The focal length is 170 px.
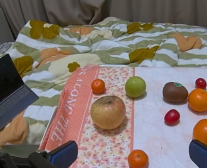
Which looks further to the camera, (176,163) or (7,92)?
(7,92)

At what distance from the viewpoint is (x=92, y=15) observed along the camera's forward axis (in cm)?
146.8

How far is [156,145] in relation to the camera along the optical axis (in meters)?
0.306

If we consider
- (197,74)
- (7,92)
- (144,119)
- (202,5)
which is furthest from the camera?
(202,5)

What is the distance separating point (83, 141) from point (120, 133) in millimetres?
77

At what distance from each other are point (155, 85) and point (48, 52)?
2.575 ft

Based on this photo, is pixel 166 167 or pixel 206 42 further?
pixel 206 42

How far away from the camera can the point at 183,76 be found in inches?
18.49

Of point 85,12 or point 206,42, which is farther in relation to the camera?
point 85,12

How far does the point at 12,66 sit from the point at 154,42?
853mm

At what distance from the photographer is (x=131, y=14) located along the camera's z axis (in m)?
1.522

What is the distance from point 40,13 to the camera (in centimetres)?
146.8

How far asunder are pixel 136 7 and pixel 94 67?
1.151 meters

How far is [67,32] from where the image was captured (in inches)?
45.74

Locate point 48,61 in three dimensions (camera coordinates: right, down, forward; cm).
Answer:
(-32.1, -13.5, 96.9)

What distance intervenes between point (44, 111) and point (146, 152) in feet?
1.743

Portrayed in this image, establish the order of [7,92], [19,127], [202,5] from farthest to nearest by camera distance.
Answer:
[202,5]
[7,92]
[19,127]

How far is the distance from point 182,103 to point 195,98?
1.79 inches

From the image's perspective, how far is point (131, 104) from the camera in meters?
0.408

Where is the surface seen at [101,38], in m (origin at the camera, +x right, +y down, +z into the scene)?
(-0.017, -0.292, 1.088)

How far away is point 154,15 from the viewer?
1.480m

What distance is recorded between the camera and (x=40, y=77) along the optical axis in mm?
890

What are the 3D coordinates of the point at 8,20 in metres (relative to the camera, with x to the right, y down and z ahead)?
(-0.966, -0.650, 1.477)
